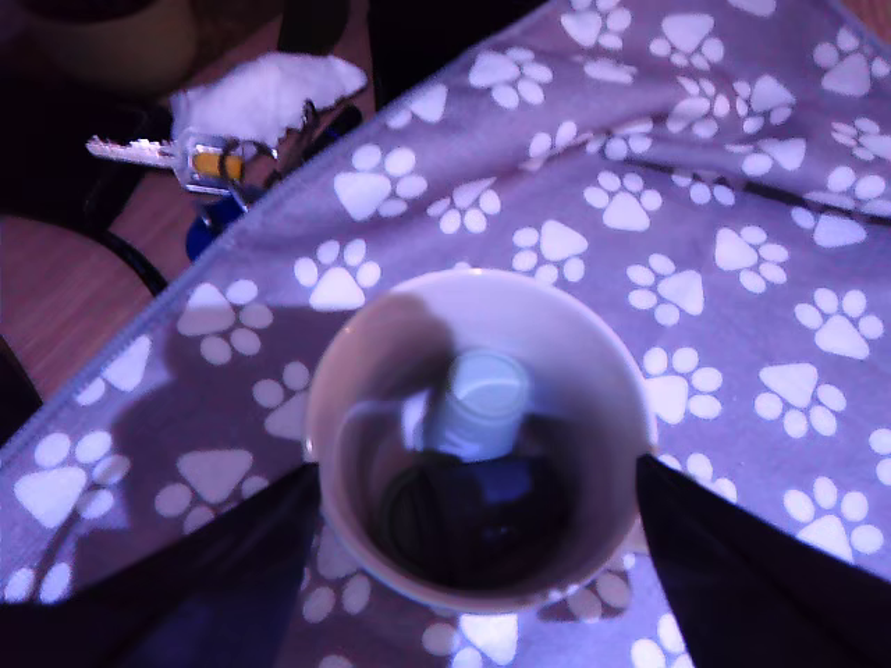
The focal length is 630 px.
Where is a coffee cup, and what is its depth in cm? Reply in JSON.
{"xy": [481, 437], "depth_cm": 18.5}
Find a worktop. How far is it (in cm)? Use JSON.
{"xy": [724, 209], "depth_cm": 27.4}
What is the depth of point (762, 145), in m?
0.26
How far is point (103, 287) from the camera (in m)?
0.24
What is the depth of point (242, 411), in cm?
22.1
